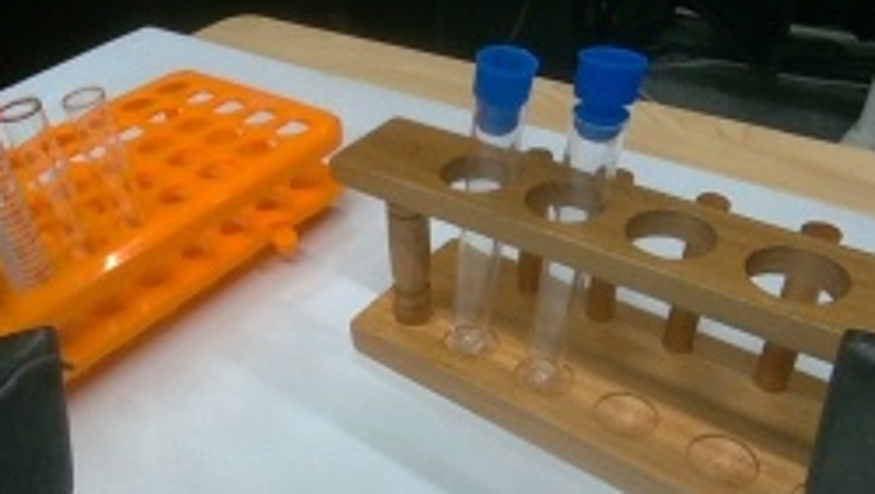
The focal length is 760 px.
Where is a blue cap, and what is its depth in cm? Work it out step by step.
Location: (505, 64)
Endpoints: (498, 132), (509, 45)
Apparent span = √((509 − 498)² + (132 − 45)²) = 88 px
Physical span ≈ 2.4 cm
Distance = focal length × physical span / apparent span = 760 × 2.4 / 88 = 20.7 cm
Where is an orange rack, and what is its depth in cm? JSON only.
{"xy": [229, 148], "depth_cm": 33.6}
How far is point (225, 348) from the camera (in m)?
0.309
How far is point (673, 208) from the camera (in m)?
0.204
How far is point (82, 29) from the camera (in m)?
1.261
